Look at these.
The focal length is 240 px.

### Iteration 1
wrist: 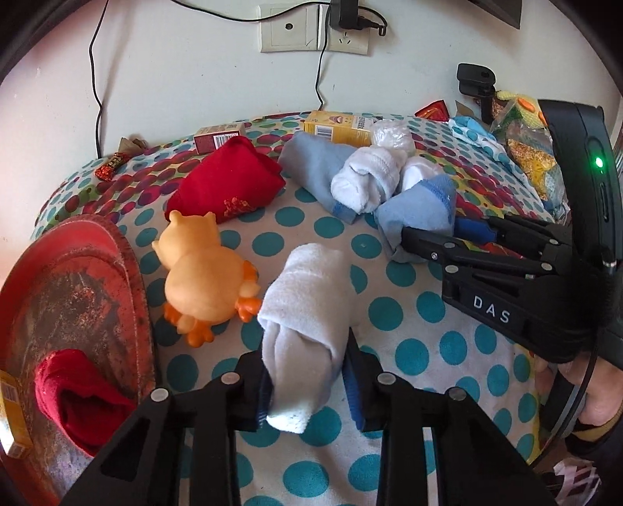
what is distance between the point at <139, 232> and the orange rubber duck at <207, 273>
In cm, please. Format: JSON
{"estimate_cm": 13.5}

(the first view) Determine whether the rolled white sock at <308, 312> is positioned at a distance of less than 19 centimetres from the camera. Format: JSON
{"estimate": true}


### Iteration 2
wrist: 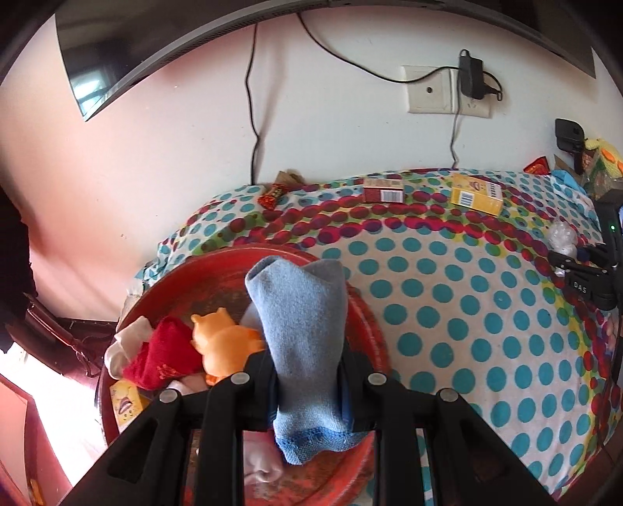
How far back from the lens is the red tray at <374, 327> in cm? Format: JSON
{"estimate_cm": 18.1}

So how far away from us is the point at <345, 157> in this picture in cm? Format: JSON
{"estimate_cm": 38.5}

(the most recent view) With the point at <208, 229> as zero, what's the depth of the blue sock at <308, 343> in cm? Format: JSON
{"estimate_cm": -26.7}

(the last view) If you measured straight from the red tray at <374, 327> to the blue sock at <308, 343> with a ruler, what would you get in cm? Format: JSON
{"estimate_cm": 10.9}

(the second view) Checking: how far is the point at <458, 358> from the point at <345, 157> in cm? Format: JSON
{"estimate_cm": 35.6}

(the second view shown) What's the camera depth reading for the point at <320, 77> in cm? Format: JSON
{"estimate_cm": 27.8}

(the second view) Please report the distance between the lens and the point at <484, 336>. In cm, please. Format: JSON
{"estimate_cm": 18.0}

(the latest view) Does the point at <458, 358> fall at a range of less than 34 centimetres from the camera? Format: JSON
{"estimate": true}

